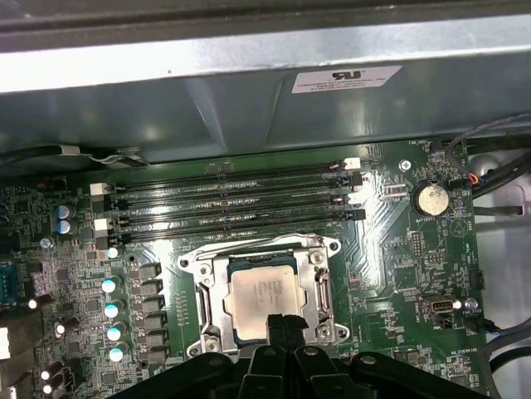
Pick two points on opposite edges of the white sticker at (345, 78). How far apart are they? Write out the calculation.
Actual size: about 2.9 cm
Edge pixels: (295, 83), (391, 75)
Size in the image = sqrt((391 - 295)^2 + (83 - 75)^2) = 96 px
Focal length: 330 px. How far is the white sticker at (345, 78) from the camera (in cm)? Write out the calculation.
Distance from the camera = focal length * actual size / size in the image = 330 * 2.9 / 96 = 10.0 cm
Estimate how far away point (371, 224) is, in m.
0.21
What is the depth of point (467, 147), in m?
0.23
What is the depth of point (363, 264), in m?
0.21
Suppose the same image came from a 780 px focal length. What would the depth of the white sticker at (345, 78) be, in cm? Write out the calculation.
Distance from the camera = focal length * actual size / size in the image = 780 * 2.9 / 96 = 23.6 cm
